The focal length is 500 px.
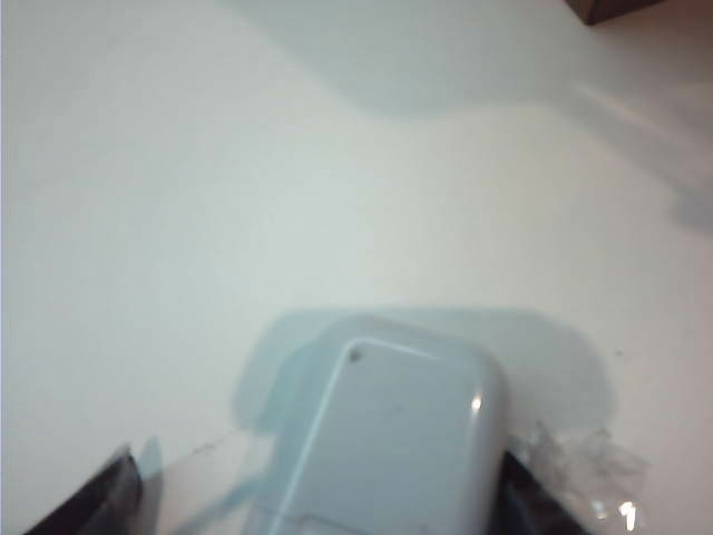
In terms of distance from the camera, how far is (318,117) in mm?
145

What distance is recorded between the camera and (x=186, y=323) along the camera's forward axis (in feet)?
0.402

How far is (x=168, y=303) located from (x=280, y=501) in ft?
0.201

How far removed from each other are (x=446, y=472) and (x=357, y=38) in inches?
5.02

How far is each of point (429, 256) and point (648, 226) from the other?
0.186ft

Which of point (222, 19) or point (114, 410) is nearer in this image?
point (114, 410)

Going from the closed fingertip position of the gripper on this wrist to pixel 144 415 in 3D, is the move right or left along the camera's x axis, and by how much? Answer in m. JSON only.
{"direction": "left", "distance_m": 0.040}

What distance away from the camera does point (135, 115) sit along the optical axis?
145 millimetres

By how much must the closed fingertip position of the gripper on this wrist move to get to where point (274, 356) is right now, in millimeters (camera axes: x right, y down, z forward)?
(-12, -18, 23)

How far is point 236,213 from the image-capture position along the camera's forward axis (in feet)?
0.441

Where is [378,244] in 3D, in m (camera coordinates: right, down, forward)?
(0.003, -0.006, 0.131)

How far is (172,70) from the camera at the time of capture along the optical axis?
0.151 m

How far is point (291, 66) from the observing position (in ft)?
0.497

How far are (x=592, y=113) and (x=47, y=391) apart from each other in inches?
6.17

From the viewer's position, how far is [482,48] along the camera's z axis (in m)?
0.153

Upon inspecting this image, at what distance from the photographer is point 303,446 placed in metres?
0.087

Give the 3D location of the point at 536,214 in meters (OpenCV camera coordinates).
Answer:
(0.045, -0.014, 0.133)

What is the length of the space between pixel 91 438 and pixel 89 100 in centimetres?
9.5

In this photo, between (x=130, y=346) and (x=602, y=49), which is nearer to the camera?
(x=130, y=346)

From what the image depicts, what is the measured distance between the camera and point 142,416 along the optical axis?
4.46 inches

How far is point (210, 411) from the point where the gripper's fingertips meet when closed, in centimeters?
3.2

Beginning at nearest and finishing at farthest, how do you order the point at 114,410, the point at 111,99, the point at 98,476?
the point at 98,476 < the point at 114,410 < the point at 111,99

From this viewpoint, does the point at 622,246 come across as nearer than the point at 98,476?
No

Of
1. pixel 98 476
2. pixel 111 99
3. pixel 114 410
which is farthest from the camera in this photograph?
pixel 111 99

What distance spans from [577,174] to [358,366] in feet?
0.280

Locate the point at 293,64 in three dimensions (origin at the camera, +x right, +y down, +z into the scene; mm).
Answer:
(-22, -61, 152)
